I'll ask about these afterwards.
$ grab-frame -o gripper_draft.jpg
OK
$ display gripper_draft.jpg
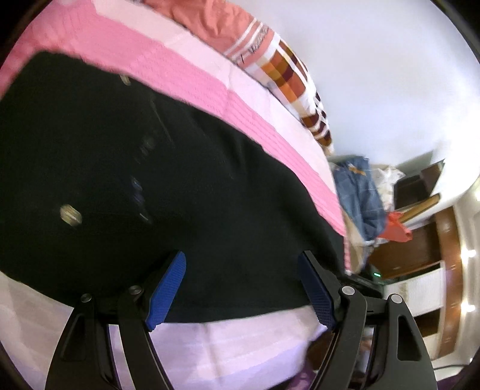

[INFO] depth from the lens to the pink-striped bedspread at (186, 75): 23 centimetres.
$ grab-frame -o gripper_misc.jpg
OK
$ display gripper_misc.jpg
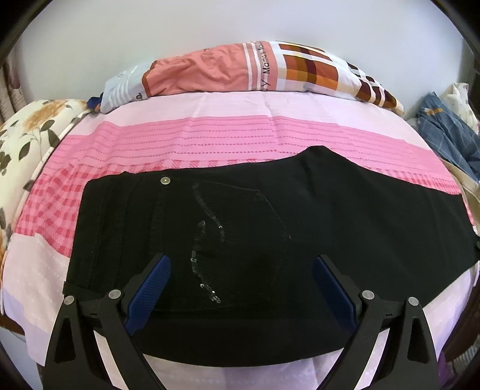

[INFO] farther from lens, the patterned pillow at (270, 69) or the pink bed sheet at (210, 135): The patterned pillow.
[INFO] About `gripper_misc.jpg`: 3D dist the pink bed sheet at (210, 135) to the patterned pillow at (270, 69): 27 centimetres.
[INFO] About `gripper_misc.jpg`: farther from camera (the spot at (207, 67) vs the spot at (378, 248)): The spot at (207, 67).
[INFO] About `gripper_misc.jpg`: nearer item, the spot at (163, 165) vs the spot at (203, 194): The spot at (203, 194).
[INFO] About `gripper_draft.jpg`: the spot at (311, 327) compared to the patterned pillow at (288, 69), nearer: The spot at (311, 327).
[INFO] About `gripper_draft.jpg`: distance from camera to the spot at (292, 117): 57 centimetres.
